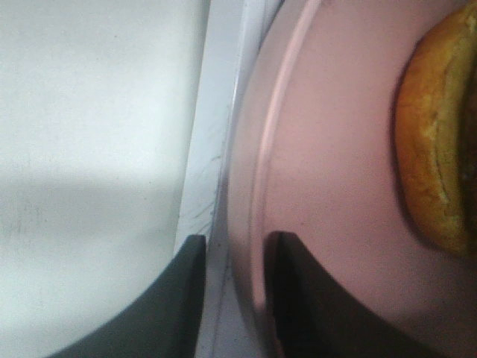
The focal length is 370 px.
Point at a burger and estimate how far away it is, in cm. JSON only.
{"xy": [439, 134], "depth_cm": 12.7}
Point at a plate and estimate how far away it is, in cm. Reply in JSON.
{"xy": [335, 149], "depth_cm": 13.4}
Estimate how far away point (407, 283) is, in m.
0.16
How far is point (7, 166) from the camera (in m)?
0.13
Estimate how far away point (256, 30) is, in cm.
12.0
